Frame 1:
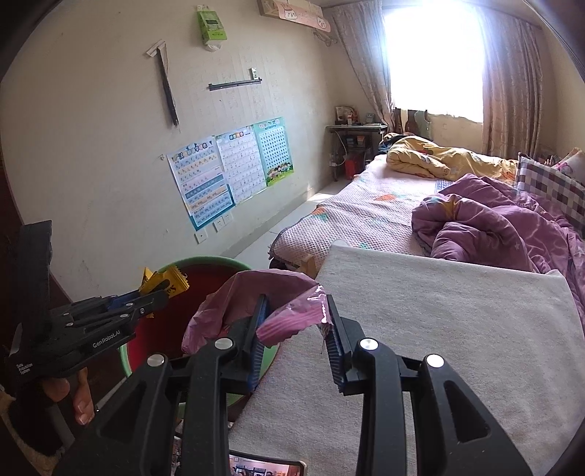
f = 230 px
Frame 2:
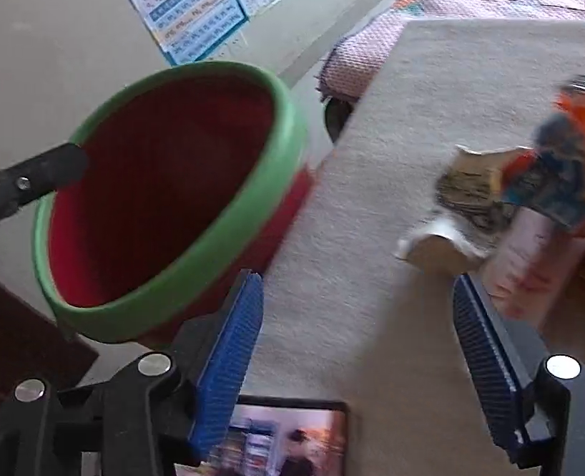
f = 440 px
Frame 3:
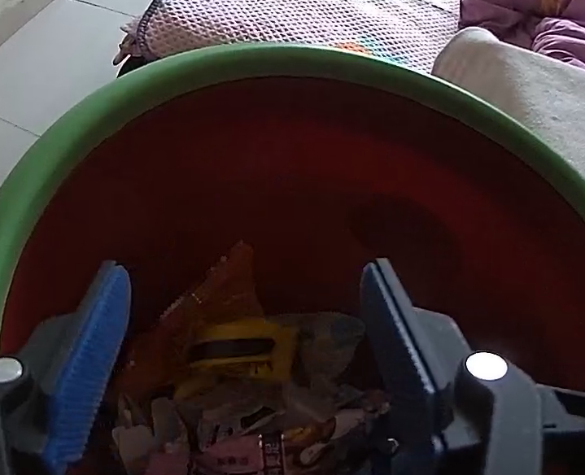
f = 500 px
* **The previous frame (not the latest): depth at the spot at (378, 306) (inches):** 9.0
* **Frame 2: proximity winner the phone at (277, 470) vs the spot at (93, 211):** phone at (277, 470)
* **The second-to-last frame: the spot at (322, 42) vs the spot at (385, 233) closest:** spot at (385, 233)
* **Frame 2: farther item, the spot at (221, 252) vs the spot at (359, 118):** spot at (359, 118)
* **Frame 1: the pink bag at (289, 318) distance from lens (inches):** 3.6
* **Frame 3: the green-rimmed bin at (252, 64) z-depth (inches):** 6.9
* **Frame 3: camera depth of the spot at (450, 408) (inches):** 3.0
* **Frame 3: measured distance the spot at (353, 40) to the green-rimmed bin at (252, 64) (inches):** 27.8
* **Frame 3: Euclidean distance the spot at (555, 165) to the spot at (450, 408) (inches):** 5.7
